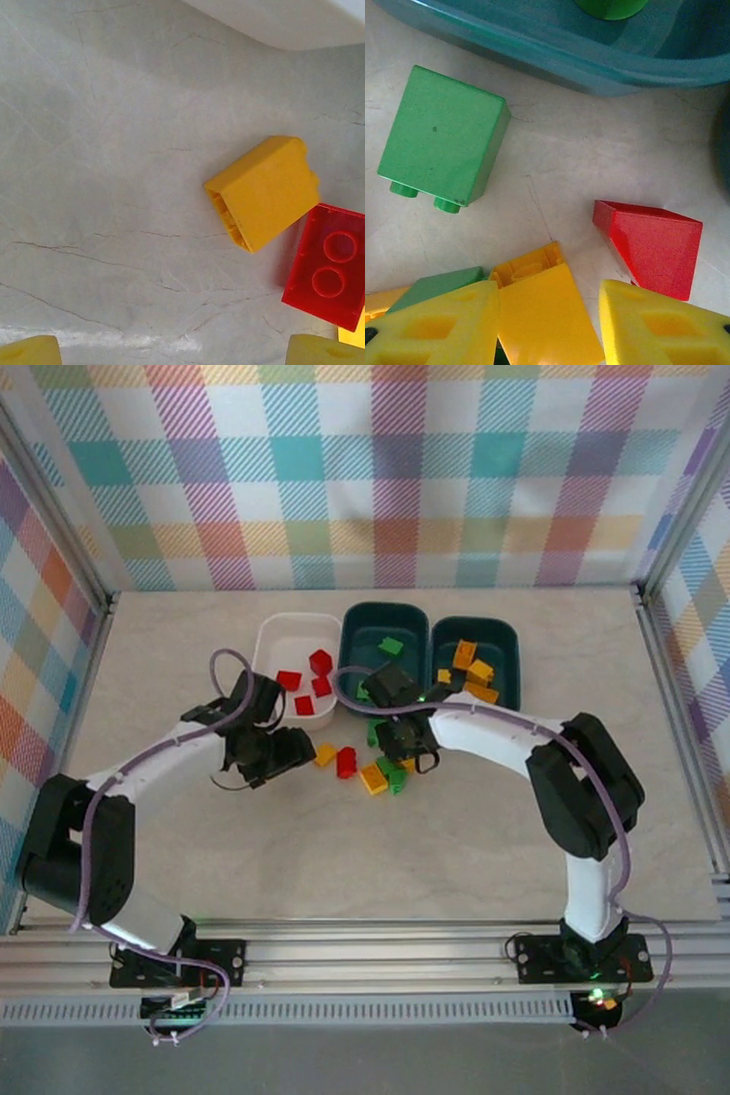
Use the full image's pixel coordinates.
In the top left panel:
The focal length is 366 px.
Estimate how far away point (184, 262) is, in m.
0.153
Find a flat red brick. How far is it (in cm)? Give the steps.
Pixel: (338, 266)
Opposite edges: (316, 315), (353, 211)
Apparent size = √((353 - 316)² + (315 - 211)²) = 110 px
Real size ≈ 4.7 cm
Distance from the camera = focal length × real size / apparent size = 366 × 4.7 / 110 = 15.6 cm
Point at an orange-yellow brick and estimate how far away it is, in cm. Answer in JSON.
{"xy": [264, 192], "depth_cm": 14.0}
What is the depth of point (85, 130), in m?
0.126
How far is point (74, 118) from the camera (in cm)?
12.4
